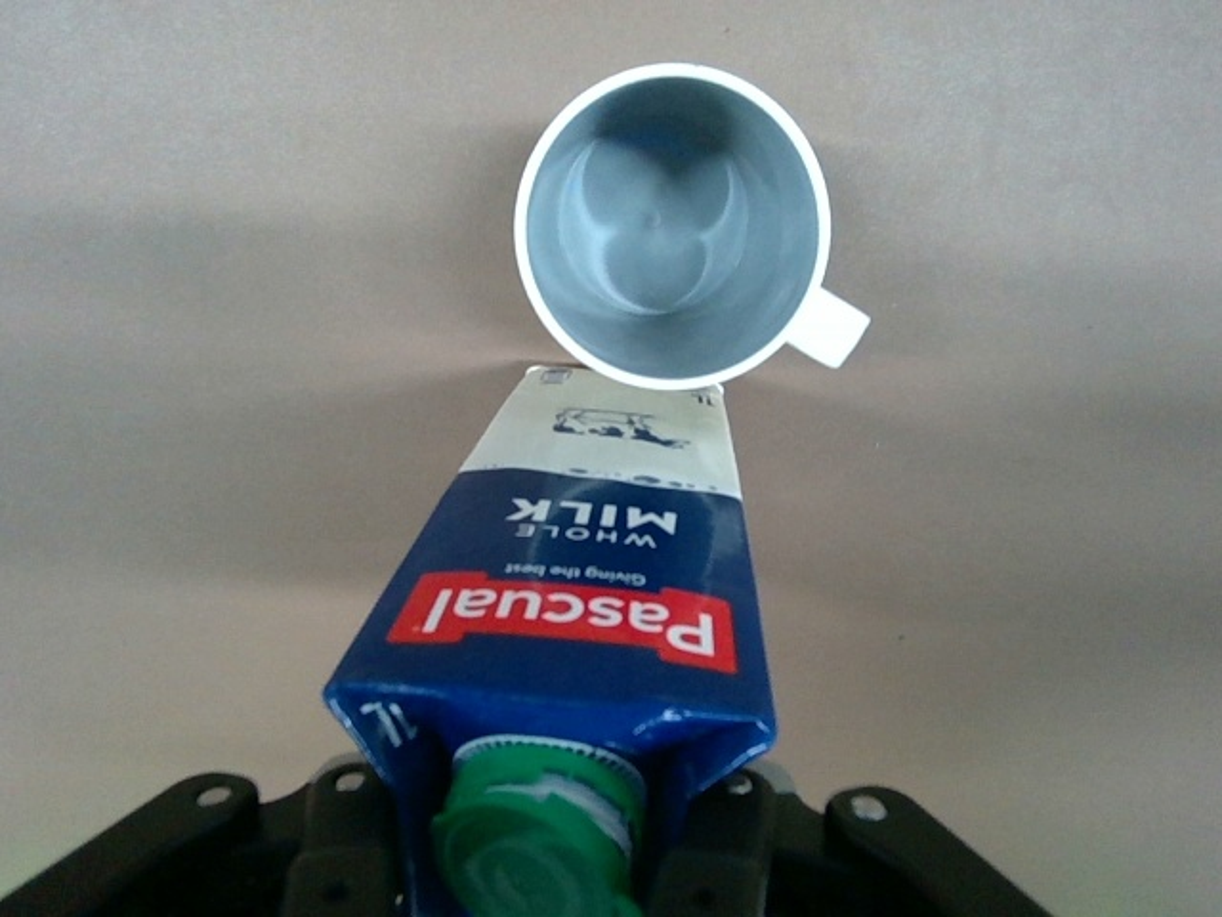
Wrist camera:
[request] Advising a photographer using on-camera flash on two matching objects: which risks being overexposed, the milk near (573, 575) or the cup near (673, 218)?
a: the cup
b: the milk
[reply] b
[request] Pulled directly away from the camera, would the milk near (573, 575) lead the way ahead of the cup near (673, 218)?
a: no
b: yes
[reply] a
